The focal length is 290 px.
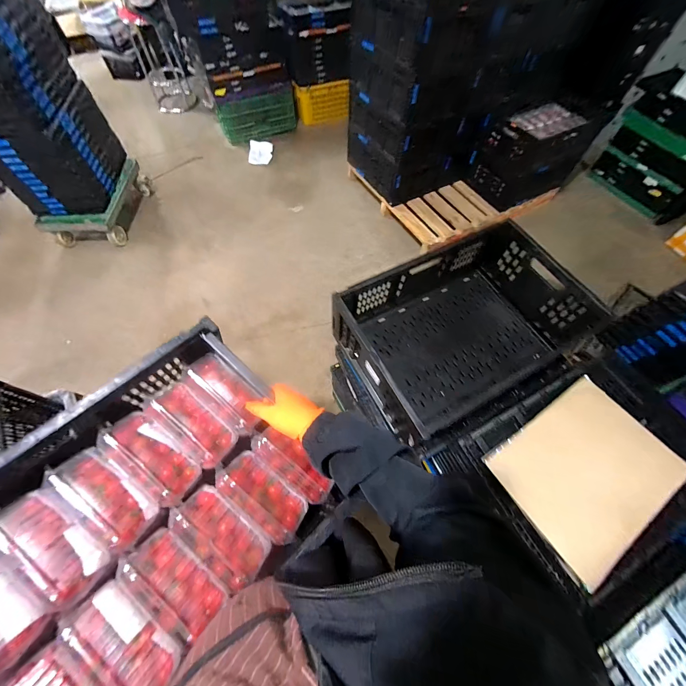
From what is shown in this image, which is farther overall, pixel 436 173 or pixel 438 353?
pixel 436 173

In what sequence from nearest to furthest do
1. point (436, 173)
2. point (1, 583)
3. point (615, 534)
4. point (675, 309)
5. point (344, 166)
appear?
point (1, 583) < point (615, 534) < point (675, 309) < point (436, 173) < point (344, 166)

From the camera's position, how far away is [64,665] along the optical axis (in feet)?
1.166

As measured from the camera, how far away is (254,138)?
235.8 cm

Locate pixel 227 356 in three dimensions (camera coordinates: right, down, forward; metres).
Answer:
(-0.196, 0.024, 0.490)

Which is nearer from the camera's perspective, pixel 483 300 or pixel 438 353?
pixel 438 353

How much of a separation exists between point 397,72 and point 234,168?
1.347m

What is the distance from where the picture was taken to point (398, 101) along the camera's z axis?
5.219ft

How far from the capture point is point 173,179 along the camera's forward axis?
212.9 centimetres

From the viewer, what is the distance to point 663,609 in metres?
0.540

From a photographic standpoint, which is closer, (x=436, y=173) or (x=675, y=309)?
(x=675, y=309)

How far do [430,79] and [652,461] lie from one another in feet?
6.010

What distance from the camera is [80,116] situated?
1552 millimetres

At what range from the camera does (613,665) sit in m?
0.502

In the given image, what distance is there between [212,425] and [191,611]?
24.9cm

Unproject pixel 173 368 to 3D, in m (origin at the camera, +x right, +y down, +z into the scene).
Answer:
(-0.300, 0.045, 0.510)

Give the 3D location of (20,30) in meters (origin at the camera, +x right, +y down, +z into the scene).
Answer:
(-1.376, -1.335, 1.234)

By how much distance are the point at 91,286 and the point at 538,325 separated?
2.267 meters

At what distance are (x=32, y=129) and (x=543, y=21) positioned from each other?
273.4cm

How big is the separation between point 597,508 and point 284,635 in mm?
834

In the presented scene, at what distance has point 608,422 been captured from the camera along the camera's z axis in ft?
2.424

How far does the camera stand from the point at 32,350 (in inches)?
59.12

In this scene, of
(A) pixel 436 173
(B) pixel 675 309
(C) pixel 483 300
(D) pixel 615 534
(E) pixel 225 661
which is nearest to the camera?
(E) pixel 225 661
